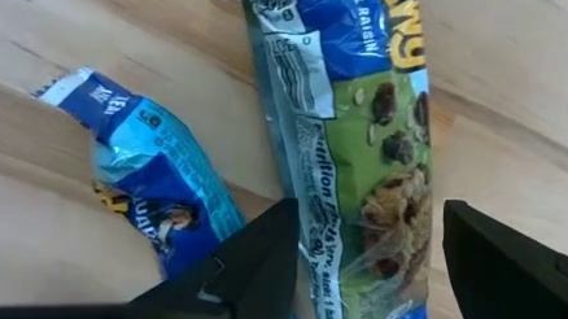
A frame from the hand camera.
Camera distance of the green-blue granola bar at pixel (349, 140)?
The camera is 3.4 inches from the green-blue granola bar at pixel (349, 140).
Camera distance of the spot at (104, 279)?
The camera is 5.2 inches from the spot at (104, 279).
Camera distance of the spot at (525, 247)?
The camera is 2.8 inches from the spot at (525, 247).
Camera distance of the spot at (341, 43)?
The camera is 3.1 inches from the spot at (341, 43).
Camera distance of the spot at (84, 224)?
The camera is 4.9 inches from the spot at (84, 224).
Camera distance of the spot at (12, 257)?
The camera is 5.1 inches from the spot at (12, 257).
